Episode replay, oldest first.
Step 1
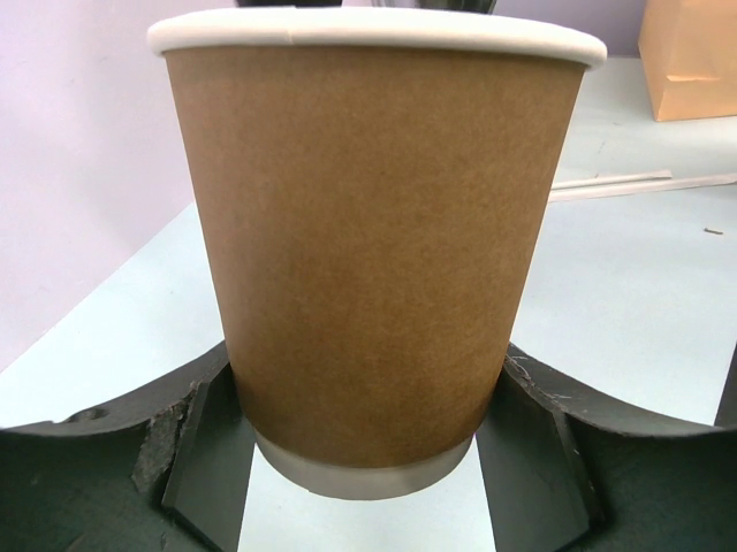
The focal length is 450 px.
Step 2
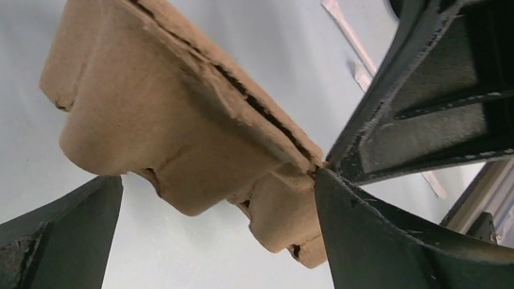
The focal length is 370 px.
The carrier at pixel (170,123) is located 3.8 centimeters from the end effector's fingertips.
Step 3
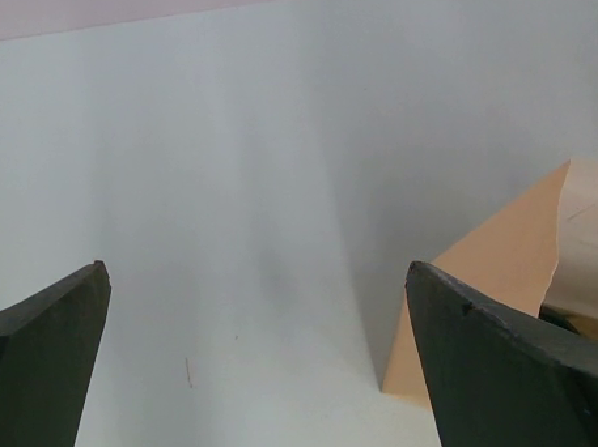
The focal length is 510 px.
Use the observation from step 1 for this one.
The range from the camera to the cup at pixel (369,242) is 6.9 centimeters.
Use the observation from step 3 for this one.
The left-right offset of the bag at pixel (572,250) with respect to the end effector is 19.1 centimeters to the right.
